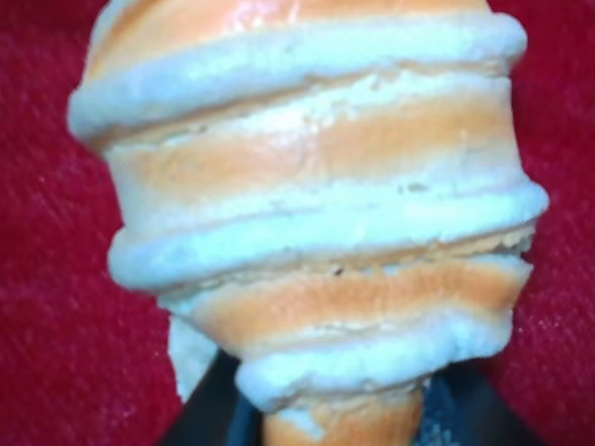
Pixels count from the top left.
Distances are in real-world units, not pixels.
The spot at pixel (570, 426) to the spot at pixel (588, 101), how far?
Approx. 5.5 cm

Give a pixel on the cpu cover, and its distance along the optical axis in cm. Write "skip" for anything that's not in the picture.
skip

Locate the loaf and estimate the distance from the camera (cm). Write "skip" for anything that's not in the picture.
(311, 174), 8.9 cm

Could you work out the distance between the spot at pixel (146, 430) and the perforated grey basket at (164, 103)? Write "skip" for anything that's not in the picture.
skip

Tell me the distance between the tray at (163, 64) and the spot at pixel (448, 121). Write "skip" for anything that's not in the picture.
skip

